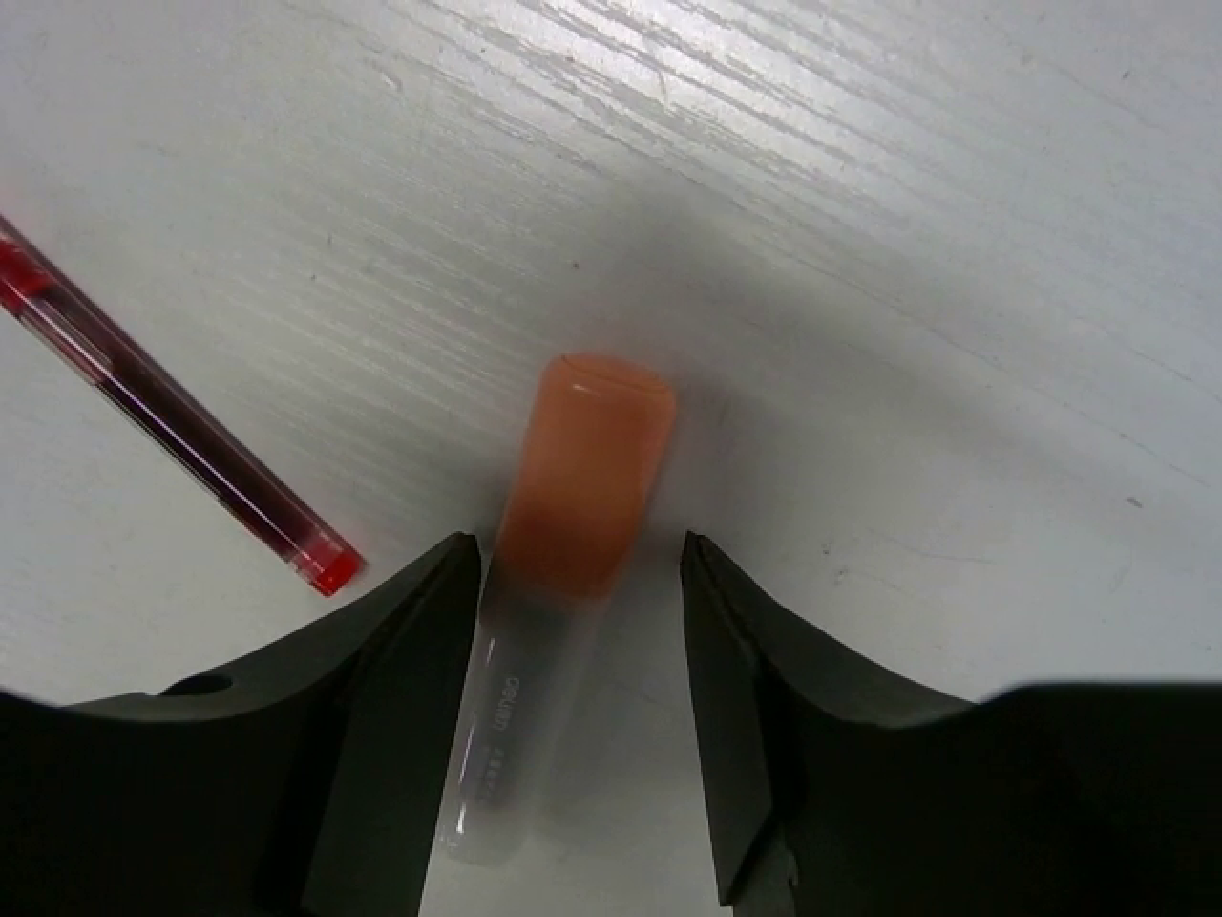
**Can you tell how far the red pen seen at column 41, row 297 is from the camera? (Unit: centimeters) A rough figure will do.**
The range from the camera to the red pen seen at column 41, row 297 is 13 cm.

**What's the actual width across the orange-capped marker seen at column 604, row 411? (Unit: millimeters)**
For the orange-capped marker seen at column 604, row 411, the width is 23 mm.

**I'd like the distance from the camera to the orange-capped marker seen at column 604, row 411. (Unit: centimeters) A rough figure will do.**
The estimated depth of the orange-capped marker seen at column 604, row 411 from the camera is 13 cm.

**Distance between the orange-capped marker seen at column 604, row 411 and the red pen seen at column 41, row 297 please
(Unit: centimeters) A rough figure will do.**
Straight-line distance, the orange-capped marker seen at column 604, row 411 to the red pen seen at column 41, row 297: 10 cm.

